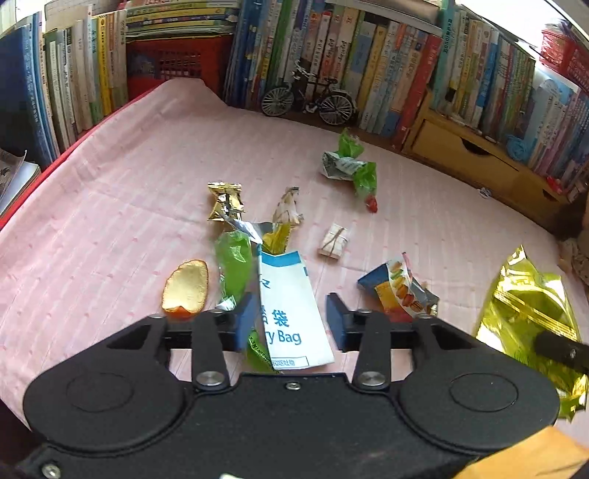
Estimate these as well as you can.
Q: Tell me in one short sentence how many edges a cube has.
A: A cube has twelve edges.
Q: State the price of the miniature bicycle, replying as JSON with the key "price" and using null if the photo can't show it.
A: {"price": null}
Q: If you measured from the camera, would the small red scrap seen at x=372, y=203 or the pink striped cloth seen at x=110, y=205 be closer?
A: The pink striped cloth is closest.
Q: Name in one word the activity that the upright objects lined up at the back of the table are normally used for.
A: Reading
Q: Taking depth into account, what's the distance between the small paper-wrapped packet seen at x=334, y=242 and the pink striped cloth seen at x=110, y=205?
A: Roughly 10.8 inches in a straight line.
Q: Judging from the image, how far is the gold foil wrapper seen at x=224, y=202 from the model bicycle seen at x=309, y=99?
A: ~11.9 inches
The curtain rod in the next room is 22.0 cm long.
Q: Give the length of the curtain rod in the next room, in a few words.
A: 22.0 cm
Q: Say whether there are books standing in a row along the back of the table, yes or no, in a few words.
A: Yes, there are.
